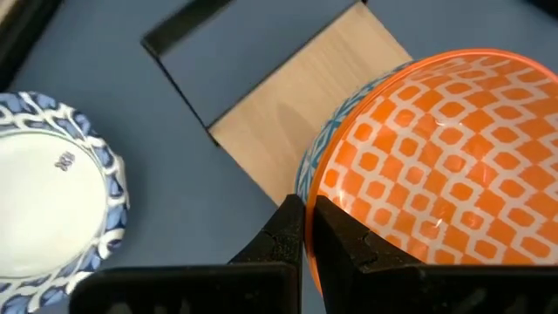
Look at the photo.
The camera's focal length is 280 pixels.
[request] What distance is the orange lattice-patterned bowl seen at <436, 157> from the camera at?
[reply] 0.150 m.
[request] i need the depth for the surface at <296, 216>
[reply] 0.084 m.
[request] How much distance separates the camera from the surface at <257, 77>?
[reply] 0.300 m.
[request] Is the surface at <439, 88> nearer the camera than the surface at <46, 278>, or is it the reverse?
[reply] The surface at <439, 88>.
